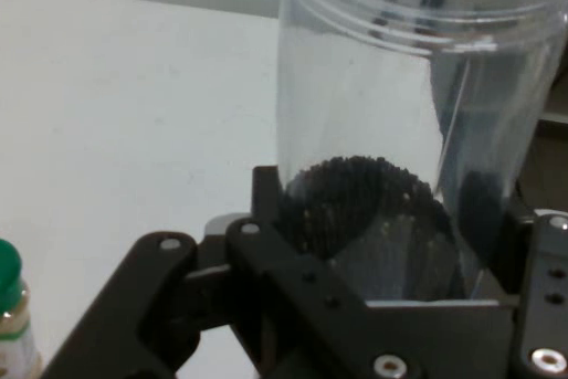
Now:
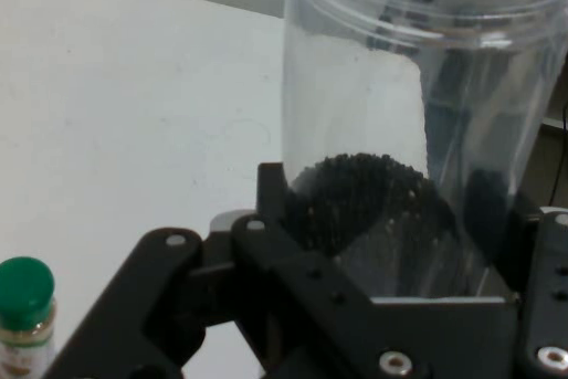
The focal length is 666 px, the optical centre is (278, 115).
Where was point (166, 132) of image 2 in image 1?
[161, 131]
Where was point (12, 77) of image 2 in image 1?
[0, 90]
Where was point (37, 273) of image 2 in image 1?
[1, 253]
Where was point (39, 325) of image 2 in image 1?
[8, 313]
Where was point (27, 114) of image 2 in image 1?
[14, 123]
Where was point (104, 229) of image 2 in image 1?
[95, 229]
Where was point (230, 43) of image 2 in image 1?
[227, 45]
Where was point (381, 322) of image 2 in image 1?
on the gripper
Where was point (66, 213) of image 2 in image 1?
[54, 216]
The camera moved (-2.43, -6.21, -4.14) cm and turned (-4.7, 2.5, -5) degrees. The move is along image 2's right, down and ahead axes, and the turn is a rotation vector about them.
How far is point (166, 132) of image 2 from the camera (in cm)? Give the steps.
Match in image 1: (161, 131)
Lens distortion: small
Without the rotation = (161, 131) rotated by (4.7, -2.5, 5) degrees = (132, 65)
Disparity in y = 65 - 132 = -67 px
Pixels from centre = 65 - 115 = -50 px
Depth = (focal length × move down - pixels from centre × move ahead) / disparity = (666 × (-6.21) - (-50) × (-4.14)) / (-67) = (-4135.86 - 207) / (-67) = -4342.86 / (-67) = 64.8 cm
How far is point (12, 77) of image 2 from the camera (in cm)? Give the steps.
Match in image 1: (0, 90)
Lens distortion: small
Without the rotation = (0, 90) rotated by (4.7, -2.5, 5) degrees = (-31, 8)
Disparity in y = 8 - 77 = -69 px
Pixels from centre = 8 - 115 = -107 px
Depth = (focal length × move down - pixels from centre × move ahead) / disparity = (666 × (-6.21) - (-107) × (-4.14)) / (-69) = (-4135.86 - 442.98) / (-69) = -4578.84 / (-69) = 66.4 cm
